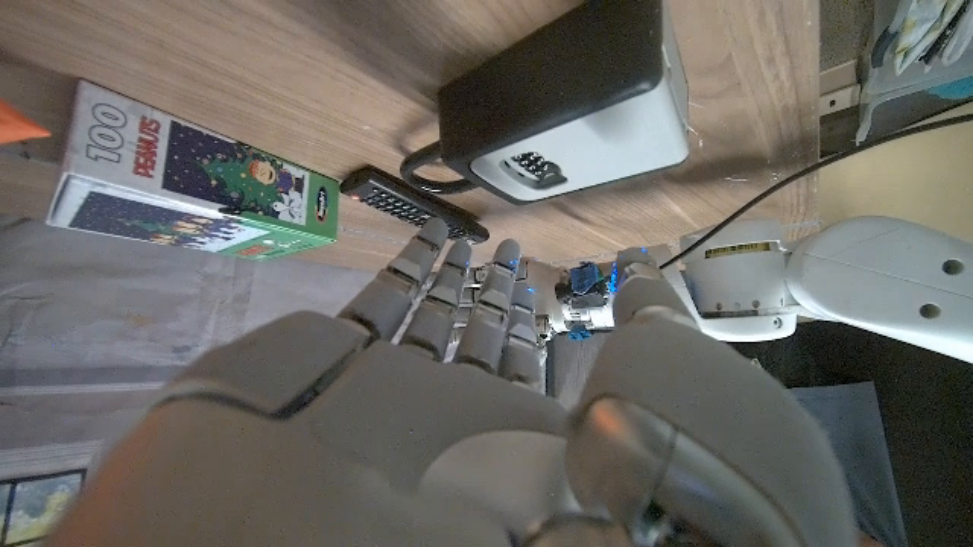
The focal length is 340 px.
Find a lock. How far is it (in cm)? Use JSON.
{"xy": [566, 107], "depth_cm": 15.6}
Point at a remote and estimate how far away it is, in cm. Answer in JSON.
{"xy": [406, 204], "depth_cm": 32.1}
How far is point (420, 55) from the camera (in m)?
0.17
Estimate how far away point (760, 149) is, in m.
0.26
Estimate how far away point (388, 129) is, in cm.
23.5
